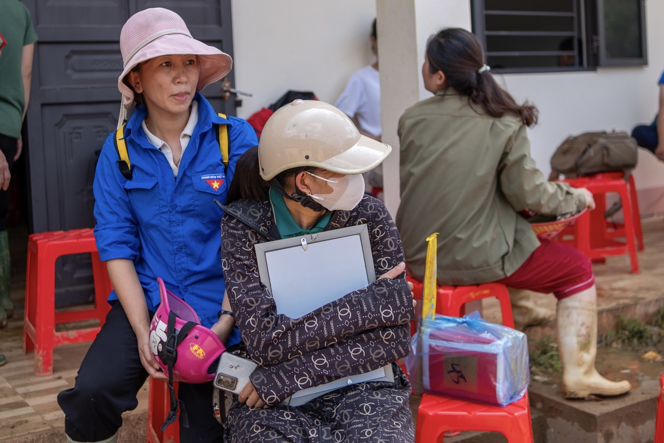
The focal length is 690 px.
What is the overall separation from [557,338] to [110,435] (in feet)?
6.48

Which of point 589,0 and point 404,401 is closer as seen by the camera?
point 404,401

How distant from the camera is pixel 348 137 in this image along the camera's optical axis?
6.51ft

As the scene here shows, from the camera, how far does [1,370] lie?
11.1 ft

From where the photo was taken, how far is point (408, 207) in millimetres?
3166

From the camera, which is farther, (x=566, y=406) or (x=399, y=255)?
(x=566, y=406)

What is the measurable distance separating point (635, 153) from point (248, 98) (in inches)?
115

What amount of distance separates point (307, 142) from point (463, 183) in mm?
1205

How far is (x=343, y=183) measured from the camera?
2.00 m

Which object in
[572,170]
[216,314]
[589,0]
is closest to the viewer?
[216,314]

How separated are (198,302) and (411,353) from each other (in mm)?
801

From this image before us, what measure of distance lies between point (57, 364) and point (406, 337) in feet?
7.13

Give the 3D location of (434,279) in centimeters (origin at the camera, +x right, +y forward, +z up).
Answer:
(36, 246, -21)

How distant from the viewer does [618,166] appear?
5188 millimetres

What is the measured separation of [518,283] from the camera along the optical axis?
10.2 ft

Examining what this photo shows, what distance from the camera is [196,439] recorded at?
226 centimetres

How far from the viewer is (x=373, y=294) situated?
2.02 metres

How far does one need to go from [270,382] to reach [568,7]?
557cm

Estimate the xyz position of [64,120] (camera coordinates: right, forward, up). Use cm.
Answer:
(-164, 420, 62)

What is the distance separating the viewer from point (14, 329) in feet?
13.3

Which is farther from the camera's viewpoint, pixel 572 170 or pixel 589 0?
pixel 589 0

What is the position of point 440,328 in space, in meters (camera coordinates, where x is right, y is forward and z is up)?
(0.39, 2.50, -0.39)

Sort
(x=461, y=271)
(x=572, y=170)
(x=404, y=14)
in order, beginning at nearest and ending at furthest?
(x=461, y=271)
(x=404, y=14)
(x=572, y=170)
